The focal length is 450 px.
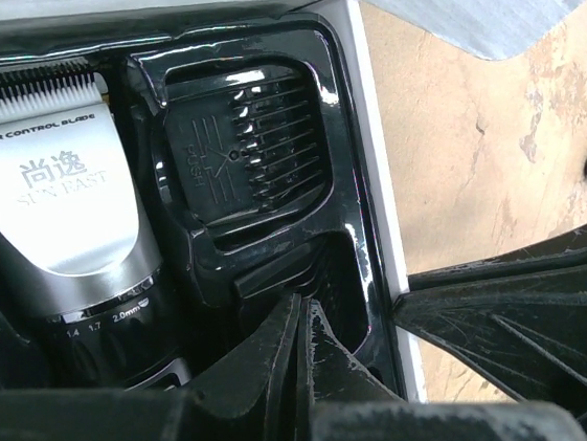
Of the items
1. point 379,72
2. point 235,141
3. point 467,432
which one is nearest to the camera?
point 467,432

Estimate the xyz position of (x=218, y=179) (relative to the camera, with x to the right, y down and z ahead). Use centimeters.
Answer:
(-2.2, -1.2, 13.5)

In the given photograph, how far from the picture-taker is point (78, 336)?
118 mm

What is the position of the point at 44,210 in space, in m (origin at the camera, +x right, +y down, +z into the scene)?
(-0.061, -0.002, 0.114)

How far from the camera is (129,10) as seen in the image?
107mm

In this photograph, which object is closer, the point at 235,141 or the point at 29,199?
the point at 29,199

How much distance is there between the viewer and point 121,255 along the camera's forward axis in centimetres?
12.3

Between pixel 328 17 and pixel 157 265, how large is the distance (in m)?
0.095

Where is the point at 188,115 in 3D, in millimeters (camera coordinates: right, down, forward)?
(-29, -29, 128)

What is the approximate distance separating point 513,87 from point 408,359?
24.7 centimetres

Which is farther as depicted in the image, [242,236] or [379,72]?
[379,72]

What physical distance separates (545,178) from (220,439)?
0.414m

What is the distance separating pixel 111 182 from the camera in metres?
0.123

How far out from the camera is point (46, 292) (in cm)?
11.3

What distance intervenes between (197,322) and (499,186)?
0.906 feet

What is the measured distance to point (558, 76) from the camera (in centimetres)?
37.7

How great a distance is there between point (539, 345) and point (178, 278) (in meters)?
0.135

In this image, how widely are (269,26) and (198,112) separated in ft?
0.111

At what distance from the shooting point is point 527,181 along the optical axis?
36.0cm

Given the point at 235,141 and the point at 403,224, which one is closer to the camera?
the point at 235,141

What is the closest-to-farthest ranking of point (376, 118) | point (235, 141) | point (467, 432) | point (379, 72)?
point (467, 432) < point (235, 141) < point (376, 118) < point (379, 72)

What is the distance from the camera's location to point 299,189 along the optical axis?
0.491 ft

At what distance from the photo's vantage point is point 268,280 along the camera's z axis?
14.5cm
